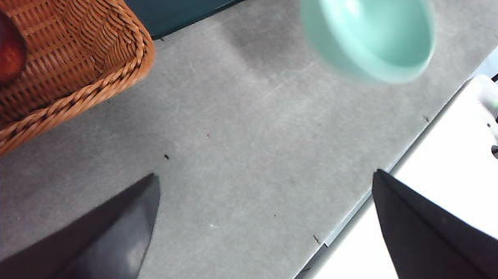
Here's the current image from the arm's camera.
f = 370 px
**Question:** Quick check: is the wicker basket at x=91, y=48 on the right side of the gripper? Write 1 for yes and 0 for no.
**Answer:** 0

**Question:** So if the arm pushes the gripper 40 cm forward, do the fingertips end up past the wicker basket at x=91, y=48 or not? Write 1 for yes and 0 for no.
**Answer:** 1

